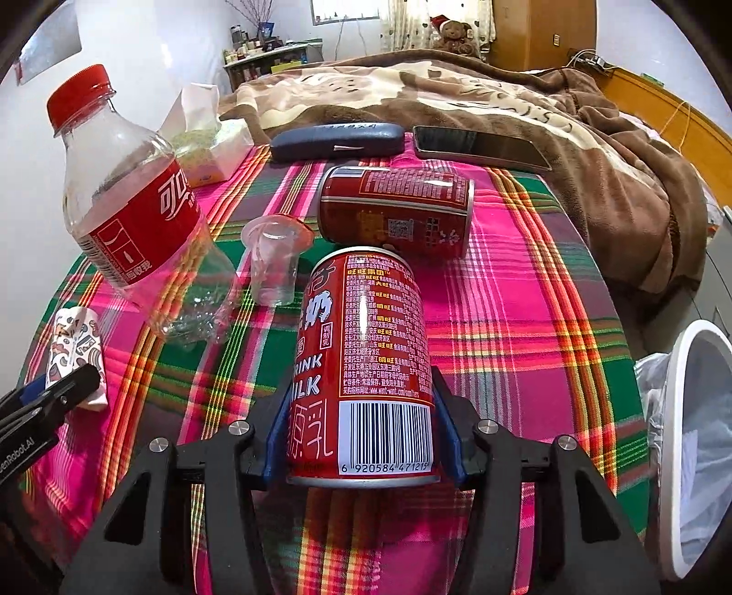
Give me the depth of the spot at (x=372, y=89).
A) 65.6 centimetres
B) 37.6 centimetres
A
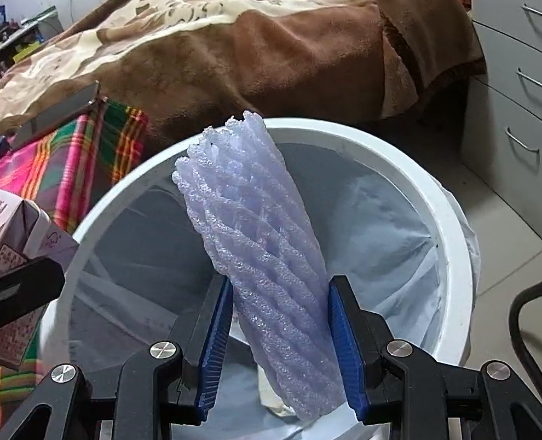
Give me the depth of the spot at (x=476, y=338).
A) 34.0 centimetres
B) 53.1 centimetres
B
